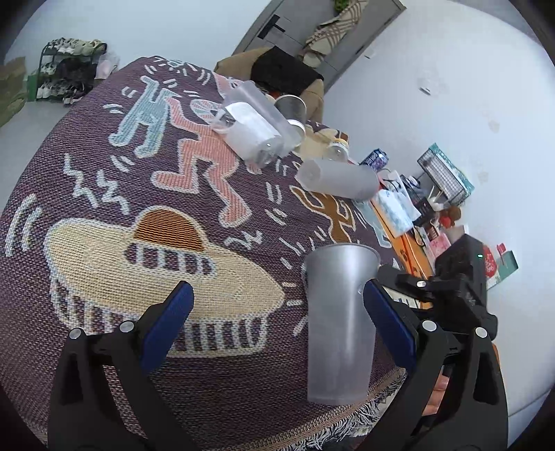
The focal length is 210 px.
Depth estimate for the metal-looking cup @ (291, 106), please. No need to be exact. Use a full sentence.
Relative to the camera, the metal-looking cup @ (291, 106) sits at a depth of 0.45 m.
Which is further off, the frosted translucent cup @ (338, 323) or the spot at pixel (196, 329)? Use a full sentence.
Of the frosted translucent cup @ (338, 323) and the spot at pixel (196, 329), the one farther from the camera is the frosted translucent cup @ (338, 323).
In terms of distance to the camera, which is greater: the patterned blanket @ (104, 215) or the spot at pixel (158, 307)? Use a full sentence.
Of the two, the patterned blanket @ (104, 215) and the spot at pixel (158, 307), the farther is the patterned blanket @ (104, 215).
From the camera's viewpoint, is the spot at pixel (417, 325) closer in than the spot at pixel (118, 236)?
Yep
